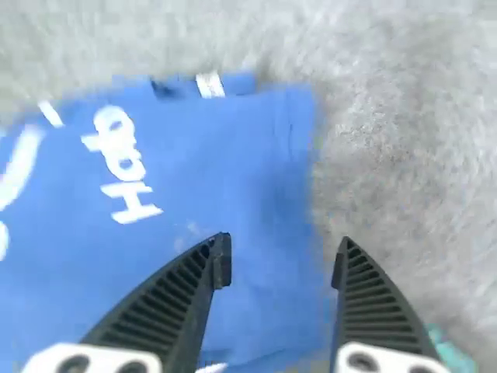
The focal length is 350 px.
Planning a pinch grasp on the small white tag at (210, 85): how wide is it?
(1) 12 mm
(2) 22 mm
=> (1) 12 mm
Along the viewing direction, how far away is the small white tag at (210, 85)?
(1) 62 mm
(2) 299 mm
(3) 105 mm
(4) 177 mm
=> (4) 177 mm
